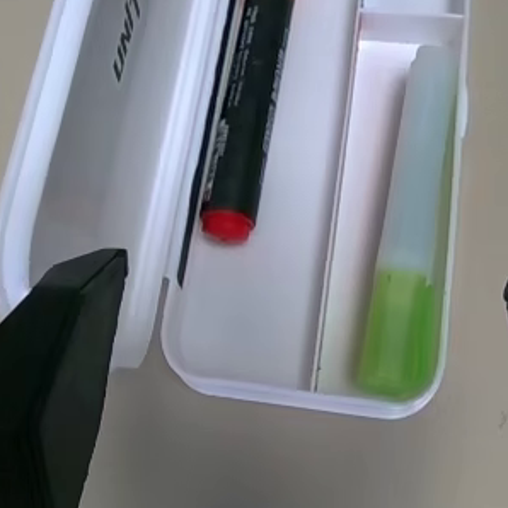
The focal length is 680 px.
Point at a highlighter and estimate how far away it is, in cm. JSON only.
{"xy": [409, 225], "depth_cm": 20.3}
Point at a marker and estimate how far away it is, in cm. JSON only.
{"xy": [249, 72], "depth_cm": 23.2}
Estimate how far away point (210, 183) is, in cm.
22.1
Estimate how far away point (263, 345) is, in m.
0.215
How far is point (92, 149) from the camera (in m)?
0.161
